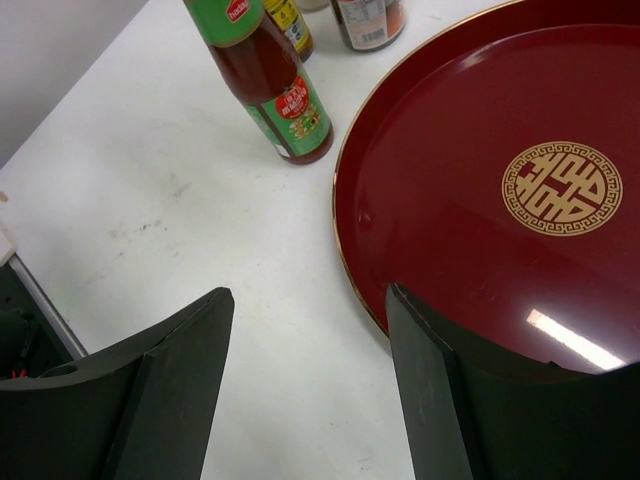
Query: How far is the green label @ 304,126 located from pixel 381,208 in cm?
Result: 8.5
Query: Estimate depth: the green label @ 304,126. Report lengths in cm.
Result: 29.9
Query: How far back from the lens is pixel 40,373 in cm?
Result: 34.3
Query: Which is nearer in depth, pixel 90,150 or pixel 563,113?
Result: pixel 563,113
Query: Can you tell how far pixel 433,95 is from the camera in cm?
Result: 31.7
